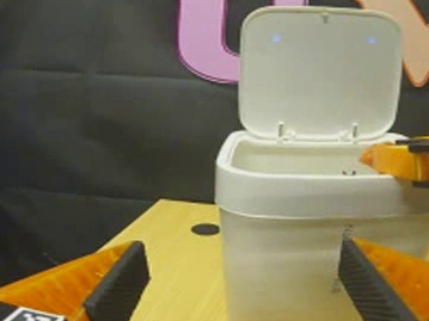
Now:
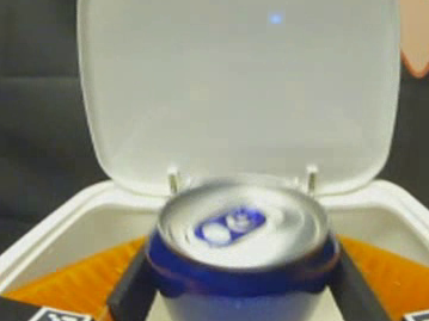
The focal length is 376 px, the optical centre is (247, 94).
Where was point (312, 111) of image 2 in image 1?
[358, 93]
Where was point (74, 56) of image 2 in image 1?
[164, 60]
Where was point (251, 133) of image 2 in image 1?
[327, 103]
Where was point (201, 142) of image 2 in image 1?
[301, 107]
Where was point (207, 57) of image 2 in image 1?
[309, 64]
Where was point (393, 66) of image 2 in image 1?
[399, 72]
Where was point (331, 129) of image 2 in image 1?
[367, 103]
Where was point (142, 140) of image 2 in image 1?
[270, 105]
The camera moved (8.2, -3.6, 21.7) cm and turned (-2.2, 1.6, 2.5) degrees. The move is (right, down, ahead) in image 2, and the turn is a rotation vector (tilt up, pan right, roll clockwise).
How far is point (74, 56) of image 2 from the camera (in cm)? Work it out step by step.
Match in image 1: (164, 60)
Lens distortion: too large to triangulate
Estimated depth ~ 58.7 cm
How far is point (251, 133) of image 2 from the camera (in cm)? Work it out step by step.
Match in image 1: (327, 103)
Lens distortion: too large to triangulate
Estimated depth ~ 22.9 cm
